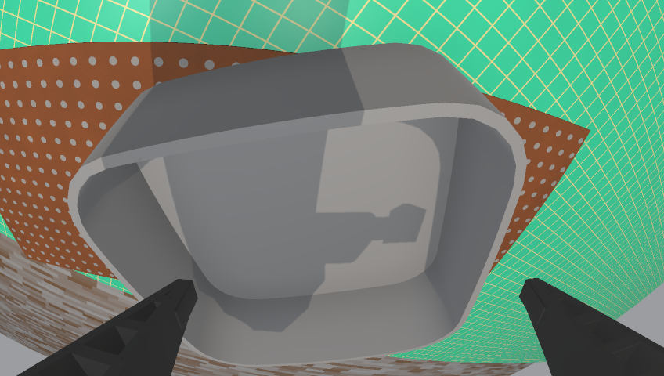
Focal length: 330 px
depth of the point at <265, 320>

about 27.0 cm

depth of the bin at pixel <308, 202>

about 21.1 cm

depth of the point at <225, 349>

about 24.0 cm

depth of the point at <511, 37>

about 14.8 cm

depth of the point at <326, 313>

about 27.0 cm

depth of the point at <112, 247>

about 14.5 cm

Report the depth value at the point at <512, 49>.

about 15.2 cm

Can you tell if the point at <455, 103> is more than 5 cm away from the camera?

yep

